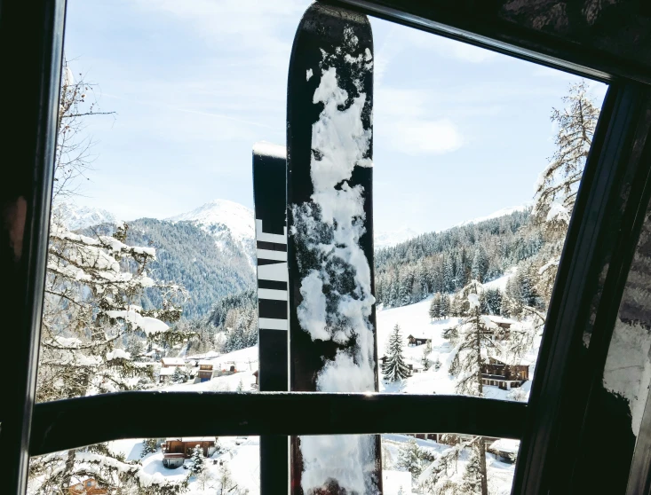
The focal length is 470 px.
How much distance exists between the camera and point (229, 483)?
38.5 ft

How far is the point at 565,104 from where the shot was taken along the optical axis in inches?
295

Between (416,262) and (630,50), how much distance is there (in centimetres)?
1023

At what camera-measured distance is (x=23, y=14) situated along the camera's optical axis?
57cm

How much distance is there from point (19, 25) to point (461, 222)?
1373 cm

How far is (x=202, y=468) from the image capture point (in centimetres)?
1116

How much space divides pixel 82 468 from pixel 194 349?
2.93 meters

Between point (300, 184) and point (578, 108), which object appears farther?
point (578, 108)

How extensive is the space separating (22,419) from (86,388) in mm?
7033

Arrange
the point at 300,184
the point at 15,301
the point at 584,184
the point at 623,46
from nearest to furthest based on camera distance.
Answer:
1. the point at 15,301
2. the point at 623,46
3. the point at 584,184
4. the point at 300,184

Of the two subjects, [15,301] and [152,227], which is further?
[152,227]

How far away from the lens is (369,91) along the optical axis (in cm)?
188

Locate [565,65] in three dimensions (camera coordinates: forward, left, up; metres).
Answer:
(0.78, -0.40, 0.31)

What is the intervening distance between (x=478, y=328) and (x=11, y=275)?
1033 cm

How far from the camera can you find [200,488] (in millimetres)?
11359

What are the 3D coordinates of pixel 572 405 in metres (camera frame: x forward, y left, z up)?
(0.94, -0.49, -0.32)

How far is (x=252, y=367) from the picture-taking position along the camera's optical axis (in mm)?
12172

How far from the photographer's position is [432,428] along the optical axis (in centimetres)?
83

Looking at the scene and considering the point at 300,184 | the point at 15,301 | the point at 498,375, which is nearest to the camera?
the point at 15,301

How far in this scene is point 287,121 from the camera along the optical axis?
5.94 feet

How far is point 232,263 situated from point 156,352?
338 cm

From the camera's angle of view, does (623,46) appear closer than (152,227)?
Yes

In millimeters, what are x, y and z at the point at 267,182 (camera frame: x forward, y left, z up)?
(2510, 309, 349)
